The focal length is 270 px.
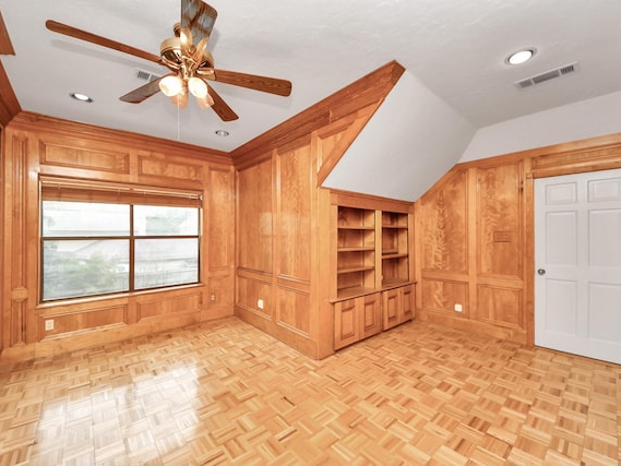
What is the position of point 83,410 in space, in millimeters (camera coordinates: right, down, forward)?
(-1804, 1412, 2112)

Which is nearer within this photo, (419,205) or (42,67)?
(42,67)

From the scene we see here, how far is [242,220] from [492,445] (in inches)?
152

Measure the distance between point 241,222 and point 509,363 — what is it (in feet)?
12.9

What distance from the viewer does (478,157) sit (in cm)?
379

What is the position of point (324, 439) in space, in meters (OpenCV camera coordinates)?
(0.09, 1.41, 1.86)

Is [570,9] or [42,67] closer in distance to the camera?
[570,9]

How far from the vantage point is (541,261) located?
3.37m

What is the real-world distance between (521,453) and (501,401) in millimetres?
589

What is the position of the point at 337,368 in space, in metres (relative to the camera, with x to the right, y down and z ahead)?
(0.28, 1.41, 2.84)

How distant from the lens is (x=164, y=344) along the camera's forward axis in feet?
11.1

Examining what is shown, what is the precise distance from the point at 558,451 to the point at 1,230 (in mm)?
5245

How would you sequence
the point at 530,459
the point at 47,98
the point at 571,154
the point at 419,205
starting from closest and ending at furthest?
the point at 530,459
the point at 47,98
the point at 571,154
the point at 419,205

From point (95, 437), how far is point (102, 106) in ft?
9.89

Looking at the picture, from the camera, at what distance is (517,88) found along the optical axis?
8.94ft

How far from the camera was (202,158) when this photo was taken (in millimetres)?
4273

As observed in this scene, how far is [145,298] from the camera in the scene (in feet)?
12.2

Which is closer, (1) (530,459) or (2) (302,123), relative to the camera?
(1) (530,459)

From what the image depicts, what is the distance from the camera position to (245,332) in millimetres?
3827

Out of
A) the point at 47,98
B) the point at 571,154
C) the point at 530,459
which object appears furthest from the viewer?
the point at 571,154

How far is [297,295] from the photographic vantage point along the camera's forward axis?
11.0 ft

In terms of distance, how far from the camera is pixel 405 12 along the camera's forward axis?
171 cm

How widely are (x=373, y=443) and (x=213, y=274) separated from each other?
332cm
